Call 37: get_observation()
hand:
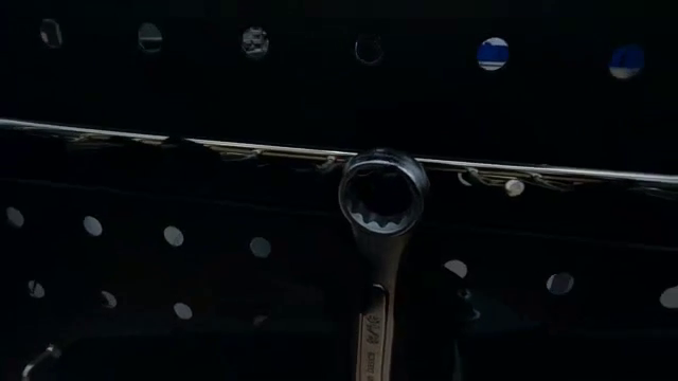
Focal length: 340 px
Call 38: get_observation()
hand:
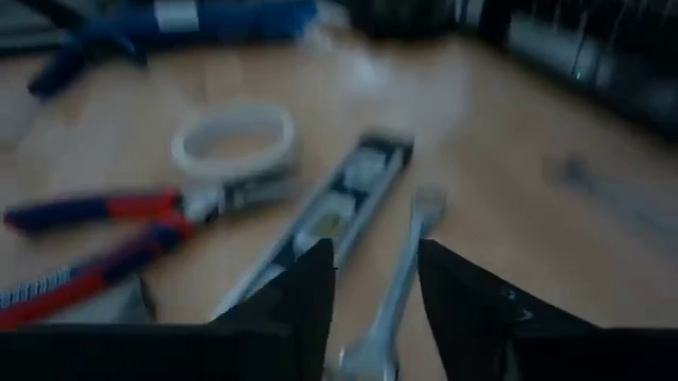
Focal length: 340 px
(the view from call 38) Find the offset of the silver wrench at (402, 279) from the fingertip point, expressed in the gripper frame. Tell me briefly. The move is 0.9 in to the right, 2.2 in down and 2.5 in forward.
